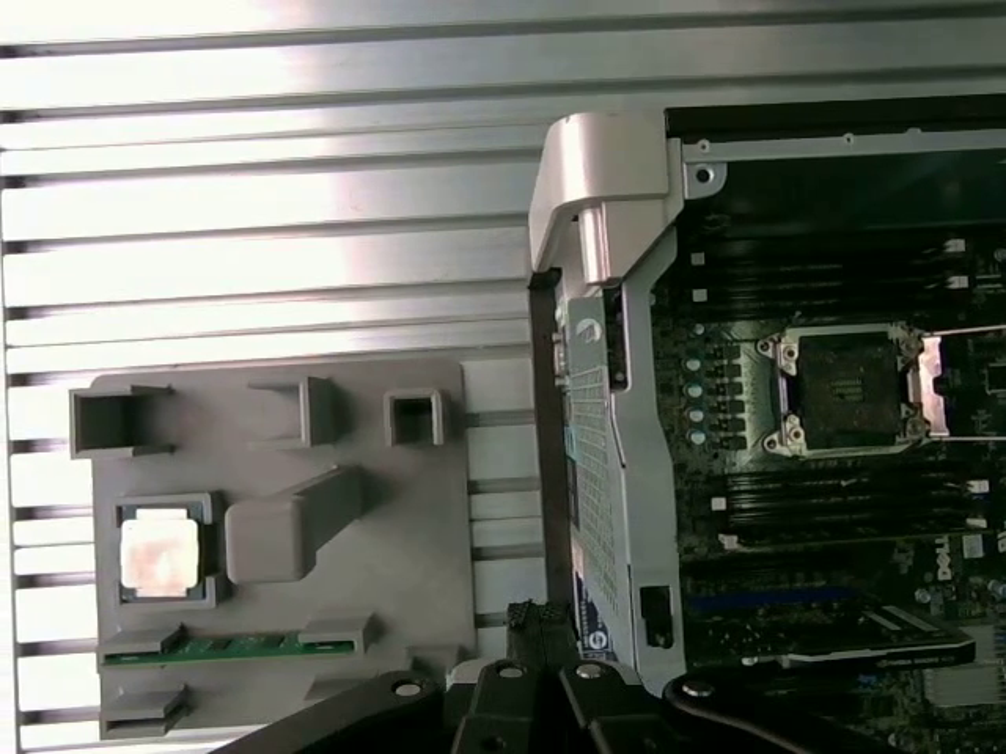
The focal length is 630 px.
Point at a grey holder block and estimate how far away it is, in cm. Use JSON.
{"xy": [277, 533], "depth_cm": 22.6}
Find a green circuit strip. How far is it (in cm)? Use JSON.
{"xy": [268, 644], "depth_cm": 34.5}
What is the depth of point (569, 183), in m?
0.210
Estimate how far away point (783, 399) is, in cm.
35.2
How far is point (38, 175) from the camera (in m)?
0.374
